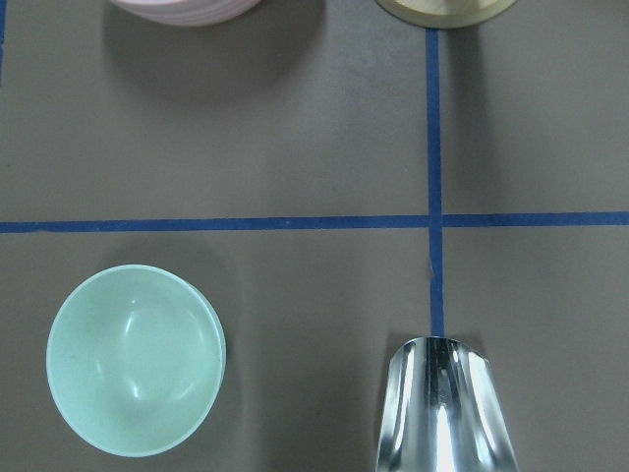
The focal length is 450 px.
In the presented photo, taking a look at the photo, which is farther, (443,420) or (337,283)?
(337,283)

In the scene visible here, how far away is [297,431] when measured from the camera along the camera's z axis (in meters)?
0.361

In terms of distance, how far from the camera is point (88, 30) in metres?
0.418

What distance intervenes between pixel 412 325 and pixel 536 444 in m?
0.123

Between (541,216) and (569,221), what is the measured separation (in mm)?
21

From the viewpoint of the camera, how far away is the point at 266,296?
374 mm

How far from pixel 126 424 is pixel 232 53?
1.060 ft

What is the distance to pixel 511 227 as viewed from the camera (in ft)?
1.153

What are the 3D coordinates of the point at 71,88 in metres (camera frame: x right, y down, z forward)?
(-0.224, -0.133, 0.415)

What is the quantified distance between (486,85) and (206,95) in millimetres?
233

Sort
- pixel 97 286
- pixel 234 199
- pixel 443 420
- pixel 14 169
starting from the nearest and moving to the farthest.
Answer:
pixel 443 420 < pixel 97 286 < pixel 234 199 < pixel 14 169

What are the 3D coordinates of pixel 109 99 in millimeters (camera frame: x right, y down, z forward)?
(-185, -121, 408)

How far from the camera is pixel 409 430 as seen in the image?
1.066 ft

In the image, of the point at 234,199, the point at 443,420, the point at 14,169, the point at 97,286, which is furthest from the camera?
the point at 14,169

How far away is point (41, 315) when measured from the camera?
401mm

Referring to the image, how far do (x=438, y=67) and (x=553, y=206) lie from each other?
14.3 cm

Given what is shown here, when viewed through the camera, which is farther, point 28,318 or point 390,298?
point 28,318

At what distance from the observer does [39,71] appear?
422 millimetres

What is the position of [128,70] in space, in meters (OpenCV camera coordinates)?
(-0.169, -0.148, 0.408)

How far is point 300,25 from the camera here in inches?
15.32

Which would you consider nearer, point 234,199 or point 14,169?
point 234,199

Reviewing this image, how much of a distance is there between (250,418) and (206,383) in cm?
4.6

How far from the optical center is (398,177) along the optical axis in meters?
0.366
